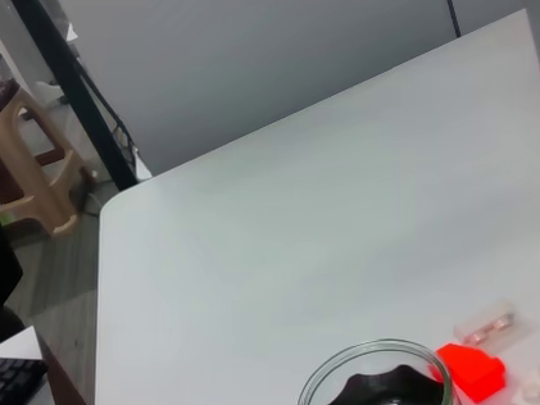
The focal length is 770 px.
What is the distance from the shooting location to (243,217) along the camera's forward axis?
655mm

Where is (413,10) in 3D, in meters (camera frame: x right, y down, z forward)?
(0.159, -0.213, 0.878)

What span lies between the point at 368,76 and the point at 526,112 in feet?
1.016

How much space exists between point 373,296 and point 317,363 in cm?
6.1

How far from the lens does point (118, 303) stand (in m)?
0.620

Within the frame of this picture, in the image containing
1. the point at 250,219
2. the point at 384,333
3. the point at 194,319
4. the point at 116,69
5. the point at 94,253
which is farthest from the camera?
the point at 94,253

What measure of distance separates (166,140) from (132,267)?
10.88 inches

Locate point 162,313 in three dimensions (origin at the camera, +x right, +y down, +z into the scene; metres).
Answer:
(-0.081, 0.084, 0.583)

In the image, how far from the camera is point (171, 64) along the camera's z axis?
857 mm

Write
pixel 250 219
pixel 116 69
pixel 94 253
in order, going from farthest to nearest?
pixel 94 253, pixel 116 69, pixel 250 219

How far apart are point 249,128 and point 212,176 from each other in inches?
7.05

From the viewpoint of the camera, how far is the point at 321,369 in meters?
0.400

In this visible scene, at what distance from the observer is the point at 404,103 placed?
0.712 m

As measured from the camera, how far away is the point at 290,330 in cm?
51.0

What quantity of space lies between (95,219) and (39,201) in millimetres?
187

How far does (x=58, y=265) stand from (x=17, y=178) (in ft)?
1.041

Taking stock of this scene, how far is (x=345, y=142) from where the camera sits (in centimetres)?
69.4

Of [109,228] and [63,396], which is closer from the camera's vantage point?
[109,228]

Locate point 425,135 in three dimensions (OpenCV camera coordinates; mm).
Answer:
(128, -56, 651)

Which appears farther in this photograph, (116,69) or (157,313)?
(116,69)

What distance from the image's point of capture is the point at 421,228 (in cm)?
54.6

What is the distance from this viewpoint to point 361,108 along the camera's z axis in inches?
29.06

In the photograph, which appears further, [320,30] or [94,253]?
[94,253]
